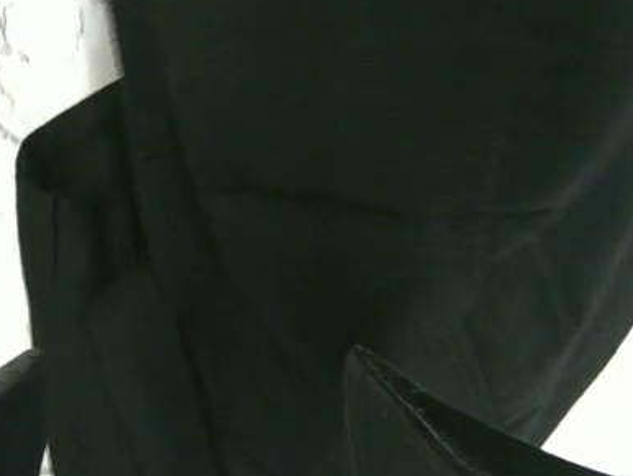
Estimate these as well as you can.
The lateral move that lines the hand up with the black cloth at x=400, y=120 is 72 millimeters to the right.
The forward distance from the fingertips along the tool axis to the black cloth is 113 millimeters.
